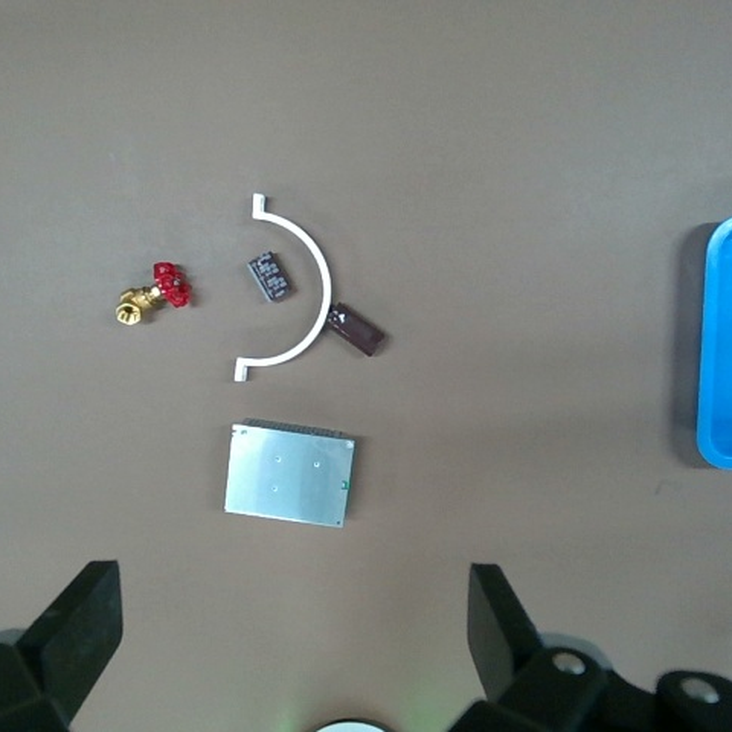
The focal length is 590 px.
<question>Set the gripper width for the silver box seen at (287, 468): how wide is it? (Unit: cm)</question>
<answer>About 13.0 cm across.</answer>
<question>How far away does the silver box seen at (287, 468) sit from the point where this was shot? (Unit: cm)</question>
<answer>About 63.0 cm from the camera.</answer>
